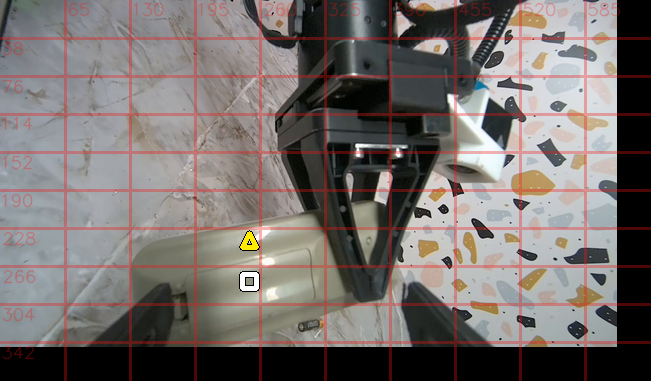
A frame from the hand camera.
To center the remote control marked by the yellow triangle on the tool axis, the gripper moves 1.7 centimetres left and 0.8 centimetres up.
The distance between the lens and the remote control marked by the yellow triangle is 10.8 centimetres.
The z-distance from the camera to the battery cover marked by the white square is 10.4 centimetres.
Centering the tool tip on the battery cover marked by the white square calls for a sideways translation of 1.6 centimetres left.
